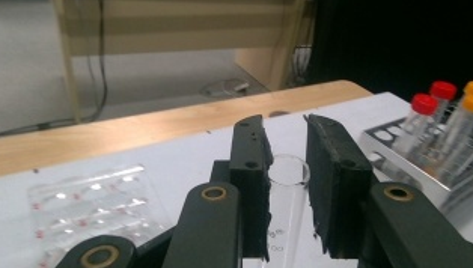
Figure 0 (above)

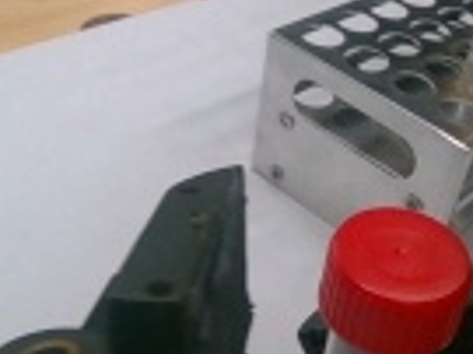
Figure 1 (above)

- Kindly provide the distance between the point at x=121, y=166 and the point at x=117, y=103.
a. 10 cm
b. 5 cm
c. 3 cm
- b.
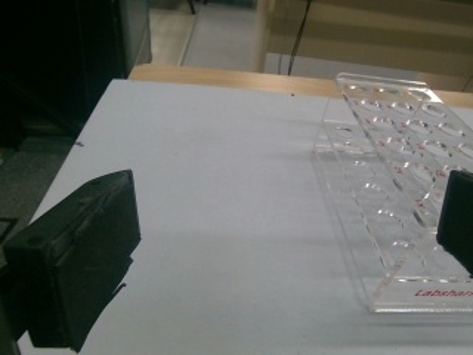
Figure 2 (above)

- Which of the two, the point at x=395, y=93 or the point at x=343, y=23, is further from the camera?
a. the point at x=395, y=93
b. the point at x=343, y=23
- b.
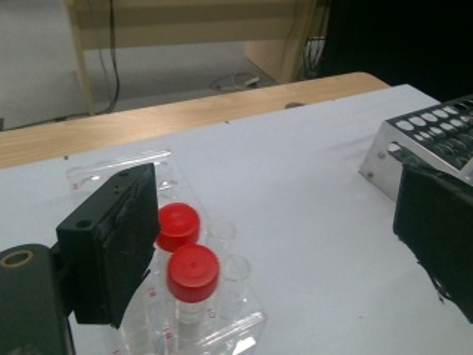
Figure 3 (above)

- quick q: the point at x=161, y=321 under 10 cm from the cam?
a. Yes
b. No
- b.
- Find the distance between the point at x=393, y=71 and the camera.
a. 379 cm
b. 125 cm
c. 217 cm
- b.
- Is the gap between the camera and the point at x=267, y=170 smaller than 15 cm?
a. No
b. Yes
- a.
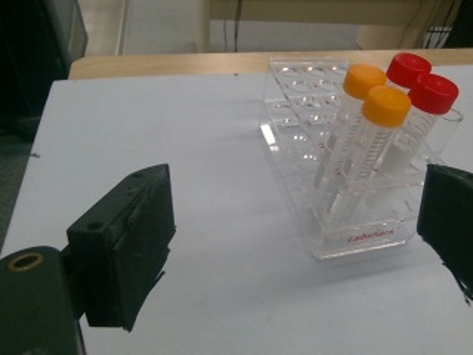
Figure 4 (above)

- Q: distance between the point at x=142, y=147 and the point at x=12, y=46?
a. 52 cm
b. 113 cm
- b.
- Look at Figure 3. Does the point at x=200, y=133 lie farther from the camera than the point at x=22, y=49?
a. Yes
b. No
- b.
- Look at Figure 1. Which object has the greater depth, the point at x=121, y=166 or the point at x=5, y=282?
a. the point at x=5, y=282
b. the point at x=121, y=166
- b.
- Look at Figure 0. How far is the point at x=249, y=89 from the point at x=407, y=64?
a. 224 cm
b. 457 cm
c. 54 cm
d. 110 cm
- d.
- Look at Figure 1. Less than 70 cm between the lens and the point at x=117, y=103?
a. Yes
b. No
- a.
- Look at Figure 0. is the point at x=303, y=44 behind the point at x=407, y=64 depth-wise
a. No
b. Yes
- b.
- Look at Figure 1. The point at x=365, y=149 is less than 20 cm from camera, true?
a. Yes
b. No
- b.
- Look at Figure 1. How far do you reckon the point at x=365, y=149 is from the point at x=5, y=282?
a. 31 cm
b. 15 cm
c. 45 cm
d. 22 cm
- b.
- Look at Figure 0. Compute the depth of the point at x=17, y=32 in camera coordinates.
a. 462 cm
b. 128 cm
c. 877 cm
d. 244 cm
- d.
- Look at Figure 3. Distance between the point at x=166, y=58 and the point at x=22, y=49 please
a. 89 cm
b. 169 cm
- a.
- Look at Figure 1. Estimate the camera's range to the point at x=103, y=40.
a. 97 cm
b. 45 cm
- b.
